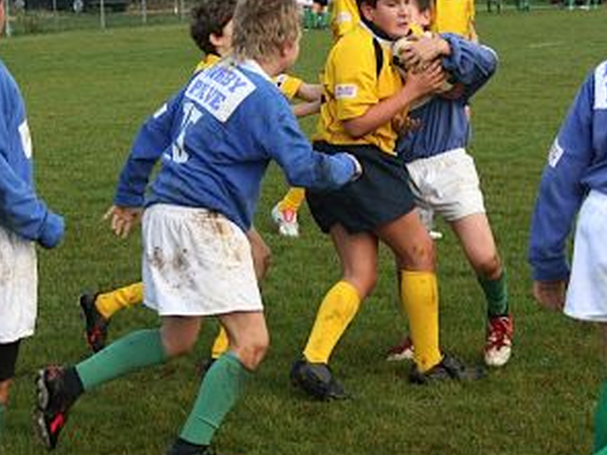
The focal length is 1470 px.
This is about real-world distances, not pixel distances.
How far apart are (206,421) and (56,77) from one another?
1681 cm

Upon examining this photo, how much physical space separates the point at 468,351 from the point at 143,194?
2074 mm

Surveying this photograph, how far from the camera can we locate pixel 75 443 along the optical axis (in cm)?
563

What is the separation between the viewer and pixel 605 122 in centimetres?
419

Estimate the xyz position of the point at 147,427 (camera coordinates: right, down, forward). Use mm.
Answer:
(-619, 790, 5838)

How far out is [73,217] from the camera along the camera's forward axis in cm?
1033

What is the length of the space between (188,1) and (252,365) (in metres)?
35.8

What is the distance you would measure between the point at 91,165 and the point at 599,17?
23.6 metres

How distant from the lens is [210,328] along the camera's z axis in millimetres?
7319

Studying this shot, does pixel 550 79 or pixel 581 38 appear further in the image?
pixel 581 38

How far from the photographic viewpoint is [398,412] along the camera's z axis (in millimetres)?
5936

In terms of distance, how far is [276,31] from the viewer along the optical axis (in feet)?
16.9

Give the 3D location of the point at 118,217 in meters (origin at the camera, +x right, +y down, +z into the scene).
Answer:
(-0.69, -0.04, 5.48)

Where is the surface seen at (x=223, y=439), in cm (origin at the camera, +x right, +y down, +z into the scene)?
(-31, 81, 565)

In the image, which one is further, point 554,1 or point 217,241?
point 554,1

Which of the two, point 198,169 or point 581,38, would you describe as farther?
point 581,38

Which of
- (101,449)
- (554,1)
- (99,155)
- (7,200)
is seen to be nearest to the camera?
(7,200)

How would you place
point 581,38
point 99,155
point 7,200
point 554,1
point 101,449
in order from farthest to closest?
1. point 554,1
2. point 581,38
3. point 99,155
4. point 101,449
5. point 7,200

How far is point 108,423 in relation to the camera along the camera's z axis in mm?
5885

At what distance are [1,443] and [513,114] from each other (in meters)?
10.6

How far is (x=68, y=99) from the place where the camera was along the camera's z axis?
18.0 metres

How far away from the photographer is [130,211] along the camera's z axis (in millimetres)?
5480

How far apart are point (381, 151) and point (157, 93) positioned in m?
12.5
